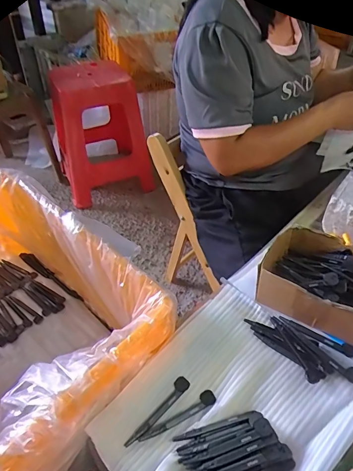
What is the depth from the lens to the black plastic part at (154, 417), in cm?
41.4
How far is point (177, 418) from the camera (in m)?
0.407
